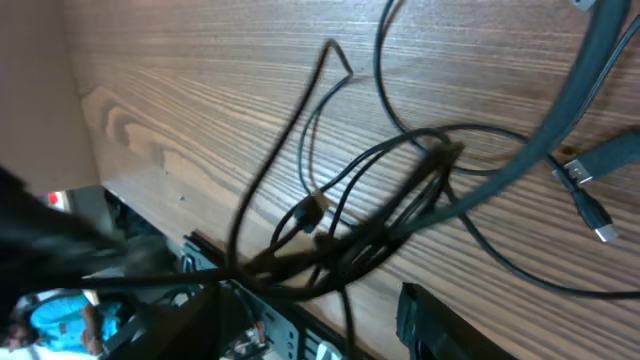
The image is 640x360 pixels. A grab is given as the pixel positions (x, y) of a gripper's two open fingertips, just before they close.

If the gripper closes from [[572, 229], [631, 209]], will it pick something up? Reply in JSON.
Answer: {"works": true}

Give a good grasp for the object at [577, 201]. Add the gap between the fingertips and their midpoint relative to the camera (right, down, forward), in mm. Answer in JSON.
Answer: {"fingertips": [[561, 223], [630, 198]], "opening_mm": 32, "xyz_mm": [151, 18, 175]}

